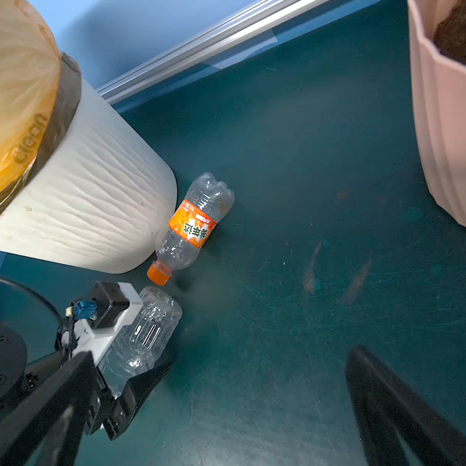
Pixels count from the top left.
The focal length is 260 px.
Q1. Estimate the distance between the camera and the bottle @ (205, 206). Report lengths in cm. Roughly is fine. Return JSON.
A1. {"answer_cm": 37}

